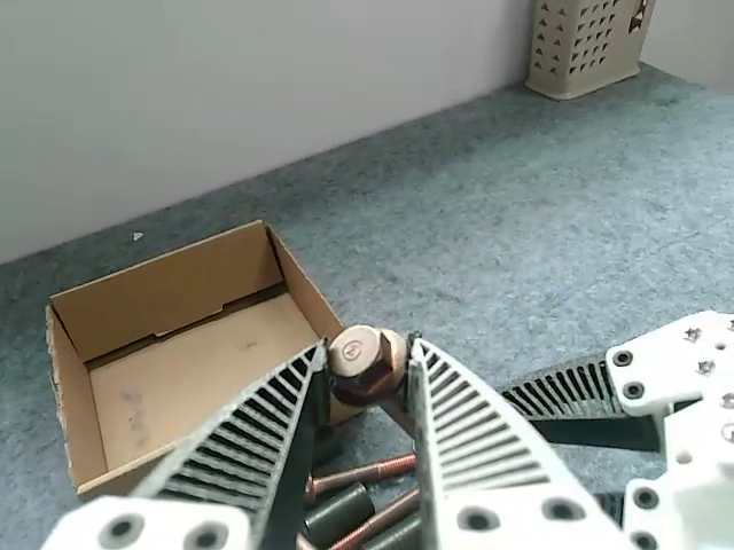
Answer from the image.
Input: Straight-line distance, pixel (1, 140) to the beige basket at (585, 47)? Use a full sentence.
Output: Taking depth into account, pixel (1, 140) and the beige basket at (585, 47) are 57.6 centimeters apart.
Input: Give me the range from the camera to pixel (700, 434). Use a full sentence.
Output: In this image, the depth of pixel (700, 434) is roughly 11.5 centimeters.
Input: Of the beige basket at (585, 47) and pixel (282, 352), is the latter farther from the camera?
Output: Nope.
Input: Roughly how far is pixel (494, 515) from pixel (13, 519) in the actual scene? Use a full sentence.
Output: Between pixel (494, 515) and pixel (13, 519), the distance is 31.2 centimeters.
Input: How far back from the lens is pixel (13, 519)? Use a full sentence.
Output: In this image, the depth of pixel (13, 519) is roughly 28.1 centimeters.
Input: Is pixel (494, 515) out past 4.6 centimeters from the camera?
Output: Yep.
